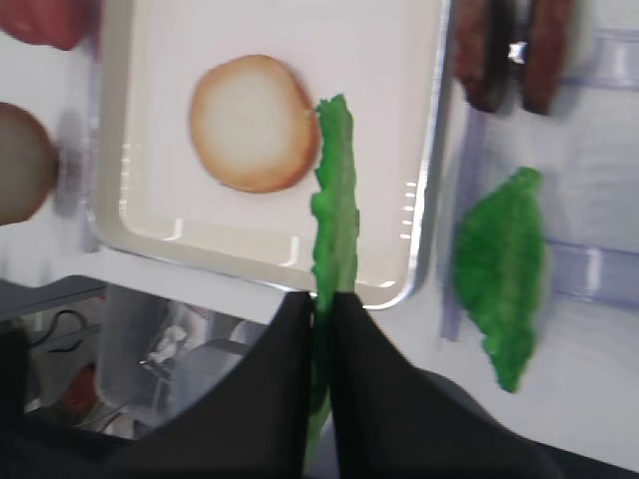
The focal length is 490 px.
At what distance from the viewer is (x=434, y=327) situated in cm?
33.0

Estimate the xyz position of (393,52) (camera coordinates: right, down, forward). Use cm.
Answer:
(4.7, -11.4, 32.5)

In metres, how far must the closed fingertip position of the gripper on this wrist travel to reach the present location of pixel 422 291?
0.220

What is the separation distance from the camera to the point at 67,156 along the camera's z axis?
1.368ft

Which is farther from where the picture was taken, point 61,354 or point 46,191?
point 61,354

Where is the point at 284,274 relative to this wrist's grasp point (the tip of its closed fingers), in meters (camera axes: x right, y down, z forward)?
(-0.027, 0.011, 0.227)

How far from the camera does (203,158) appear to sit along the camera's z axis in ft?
1.161

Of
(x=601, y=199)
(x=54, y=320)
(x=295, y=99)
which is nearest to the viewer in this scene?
(x=601, y=199)

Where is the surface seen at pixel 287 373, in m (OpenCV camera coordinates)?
(-0.006, 0.025, 0.081)

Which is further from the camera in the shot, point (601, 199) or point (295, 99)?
point (295, 99)

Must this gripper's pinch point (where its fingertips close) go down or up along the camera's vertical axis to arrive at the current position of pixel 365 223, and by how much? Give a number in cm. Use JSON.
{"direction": "up", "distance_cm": 2.6}

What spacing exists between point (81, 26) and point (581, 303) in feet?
1.346

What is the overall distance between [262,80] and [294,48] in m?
0.035

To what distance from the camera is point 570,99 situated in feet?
0.976

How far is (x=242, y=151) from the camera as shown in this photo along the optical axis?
0.343 m

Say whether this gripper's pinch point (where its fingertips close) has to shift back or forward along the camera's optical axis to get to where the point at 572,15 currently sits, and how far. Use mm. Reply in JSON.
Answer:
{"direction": "forward", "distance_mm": 90}

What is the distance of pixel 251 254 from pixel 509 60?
0.713 feet

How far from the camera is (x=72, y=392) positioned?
1.456m

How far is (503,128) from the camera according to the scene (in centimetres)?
31.1

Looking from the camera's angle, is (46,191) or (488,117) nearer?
(488,117)

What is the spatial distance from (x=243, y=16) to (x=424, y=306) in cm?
24.6

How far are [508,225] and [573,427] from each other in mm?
142

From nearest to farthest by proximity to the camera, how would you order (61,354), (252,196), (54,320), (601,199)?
(601,199), (252,196), (54,320), (61,354)

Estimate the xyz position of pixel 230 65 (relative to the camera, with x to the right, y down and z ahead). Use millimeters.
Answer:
(-65, -112, 344)

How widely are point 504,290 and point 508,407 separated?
0.114 meters

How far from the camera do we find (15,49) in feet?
1.402

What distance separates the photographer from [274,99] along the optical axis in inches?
13.14
